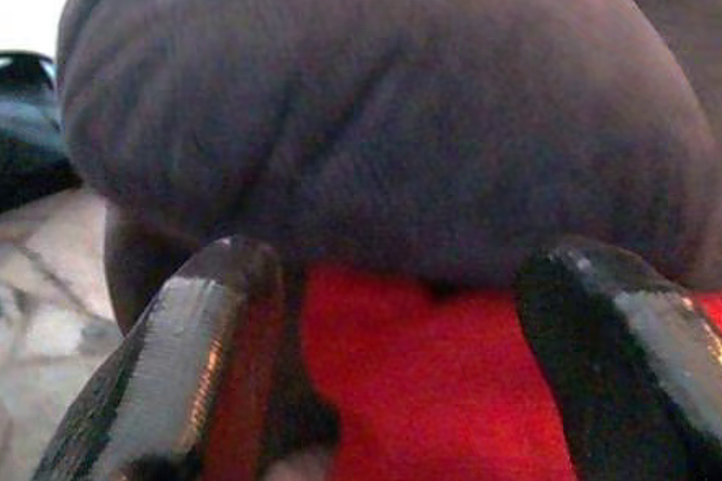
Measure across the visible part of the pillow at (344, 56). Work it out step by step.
True size ≈ 21.5 cm
Edge pixels: (59, 56), (672, 56)
Apparent size = 672 - 59 = 613 px
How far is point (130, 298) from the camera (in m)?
0.28
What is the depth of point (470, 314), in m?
0.22
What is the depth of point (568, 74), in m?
0.20
